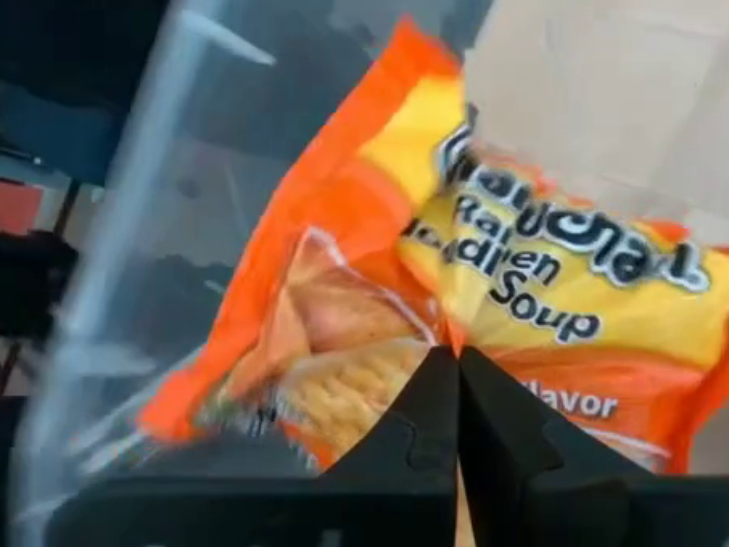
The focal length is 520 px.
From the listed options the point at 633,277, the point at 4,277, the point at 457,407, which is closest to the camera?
the point at 457,407

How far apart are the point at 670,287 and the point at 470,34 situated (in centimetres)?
17.7

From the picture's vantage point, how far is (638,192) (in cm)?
19.7

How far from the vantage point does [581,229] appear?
116mm

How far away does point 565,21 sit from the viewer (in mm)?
221

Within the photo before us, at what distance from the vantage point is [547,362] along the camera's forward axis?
11.5 centimetres

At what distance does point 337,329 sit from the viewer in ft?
0.393

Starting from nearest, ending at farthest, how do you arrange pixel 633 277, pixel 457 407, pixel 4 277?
pixel 457 407, pixel 633 277, pixel 4 277

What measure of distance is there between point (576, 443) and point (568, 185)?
0.557ft

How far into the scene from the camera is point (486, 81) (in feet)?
0.782

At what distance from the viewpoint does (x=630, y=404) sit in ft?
0.384

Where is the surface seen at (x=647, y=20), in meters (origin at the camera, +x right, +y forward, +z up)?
(0.115, 0.202, 0.103)

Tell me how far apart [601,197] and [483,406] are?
0.157m

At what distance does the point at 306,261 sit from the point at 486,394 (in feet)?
0.185

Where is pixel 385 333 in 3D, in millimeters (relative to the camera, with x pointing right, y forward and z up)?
(5, 118, -14)

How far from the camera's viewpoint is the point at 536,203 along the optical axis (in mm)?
118

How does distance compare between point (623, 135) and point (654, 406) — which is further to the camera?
point (623, 135)

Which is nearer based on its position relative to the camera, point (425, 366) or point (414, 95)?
point (425, 366)

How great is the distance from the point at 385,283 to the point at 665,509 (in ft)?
0.283

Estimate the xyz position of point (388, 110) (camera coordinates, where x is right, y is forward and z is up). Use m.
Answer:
(0.006, 0.123, 0.038)

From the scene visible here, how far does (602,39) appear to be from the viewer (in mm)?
211

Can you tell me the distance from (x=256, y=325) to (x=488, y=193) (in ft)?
0.201

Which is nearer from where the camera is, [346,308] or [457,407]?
[457,407]
